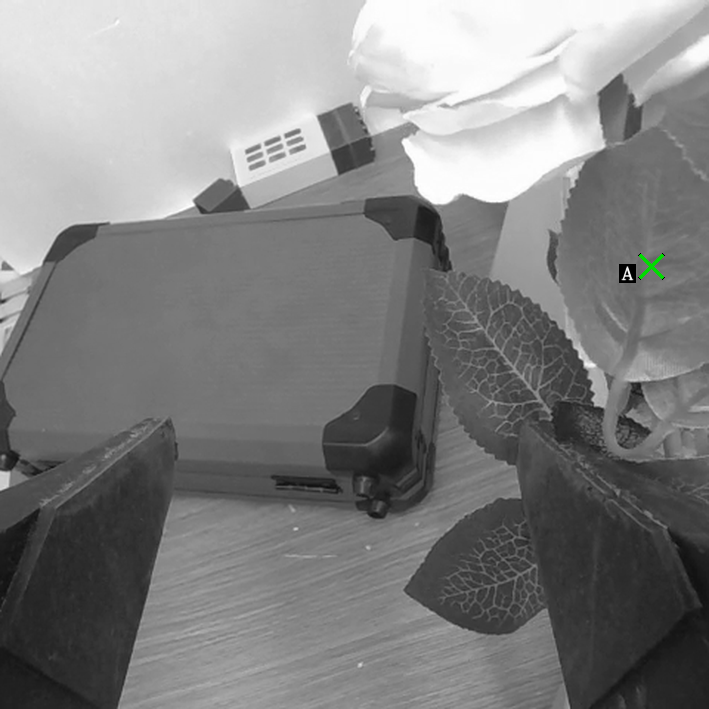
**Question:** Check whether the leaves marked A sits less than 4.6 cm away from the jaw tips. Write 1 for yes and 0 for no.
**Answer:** 0

